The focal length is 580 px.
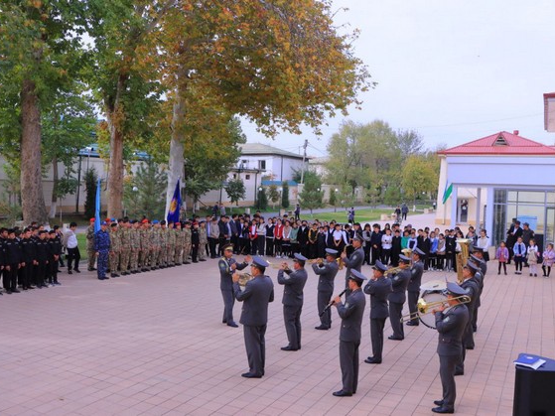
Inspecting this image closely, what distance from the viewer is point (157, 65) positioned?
21.6m

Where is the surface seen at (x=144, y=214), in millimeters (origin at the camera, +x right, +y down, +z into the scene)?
(-6946, 363, 30270)

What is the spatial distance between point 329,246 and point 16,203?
51.8 ft

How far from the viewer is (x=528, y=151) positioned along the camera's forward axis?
35068 mm

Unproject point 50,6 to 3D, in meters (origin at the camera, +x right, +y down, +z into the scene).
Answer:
(-6.21, -5.50, 15.81)

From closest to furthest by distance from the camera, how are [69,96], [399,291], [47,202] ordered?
[399,291] → [69,96] → [47,202]

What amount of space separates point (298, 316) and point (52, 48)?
12.3 meters

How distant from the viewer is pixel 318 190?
49.0 meters

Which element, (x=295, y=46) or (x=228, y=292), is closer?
(x=228, y=292)

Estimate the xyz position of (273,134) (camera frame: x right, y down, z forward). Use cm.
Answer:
(-18, -322, 2548)

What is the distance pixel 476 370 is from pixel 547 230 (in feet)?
59.6

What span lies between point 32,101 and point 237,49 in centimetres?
761

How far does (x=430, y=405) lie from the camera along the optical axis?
7556mm

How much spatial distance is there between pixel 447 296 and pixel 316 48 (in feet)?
48.4

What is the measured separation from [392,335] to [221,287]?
3.48 metres

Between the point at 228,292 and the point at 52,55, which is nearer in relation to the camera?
the point at 228,292

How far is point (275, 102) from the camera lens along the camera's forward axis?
2223cm

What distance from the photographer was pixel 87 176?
3849cm

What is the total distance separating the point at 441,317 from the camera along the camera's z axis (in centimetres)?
750

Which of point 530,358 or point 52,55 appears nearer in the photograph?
point 530,358

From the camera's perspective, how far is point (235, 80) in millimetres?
22284

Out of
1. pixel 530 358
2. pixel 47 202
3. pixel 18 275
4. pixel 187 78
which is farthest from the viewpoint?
pixel 47 202

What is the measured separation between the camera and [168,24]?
20.5 meters
